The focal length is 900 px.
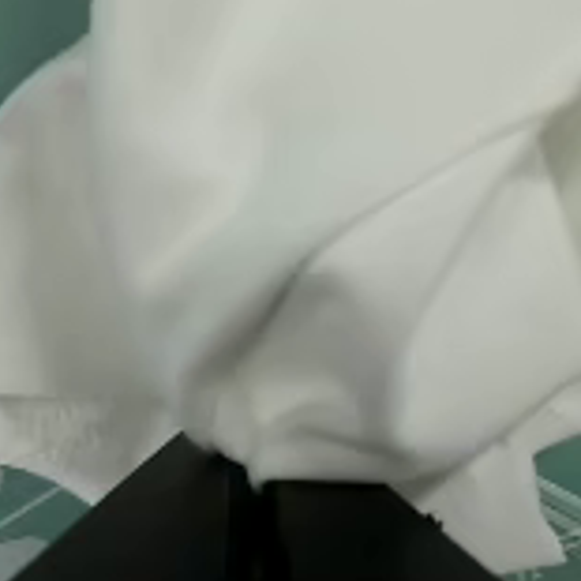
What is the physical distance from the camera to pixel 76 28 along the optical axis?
0.538 feet

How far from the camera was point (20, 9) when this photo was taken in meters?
0.159

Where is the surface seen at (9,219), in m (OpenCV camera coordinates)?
(-0.050, -0.013, 0.160)

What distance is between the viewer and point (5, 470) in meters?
0.179

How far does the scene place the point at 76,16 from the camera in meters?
0.164

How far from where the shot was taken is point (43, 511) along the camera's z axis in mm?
185

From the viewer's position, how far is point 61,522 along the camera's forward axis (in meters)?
0.187

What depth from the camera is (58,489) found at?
185 mm

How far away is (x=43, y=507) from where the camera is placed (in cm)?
18.4

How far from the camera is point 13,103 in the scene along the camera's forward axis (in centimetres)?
16.0
